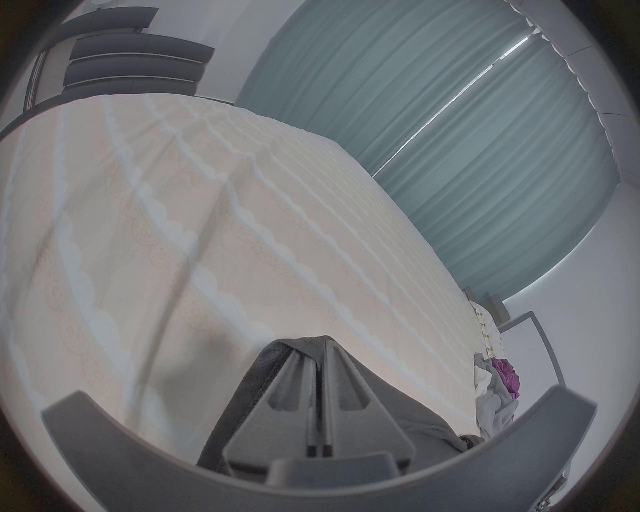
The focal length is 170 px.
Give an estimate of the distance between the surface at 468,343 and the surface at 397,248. 47.4 cm
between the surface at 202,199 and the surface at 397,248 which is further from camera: the surface at 397,248
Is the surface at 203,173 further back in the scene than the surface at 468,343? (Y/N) N
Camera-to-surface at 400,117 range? 94.0 cm
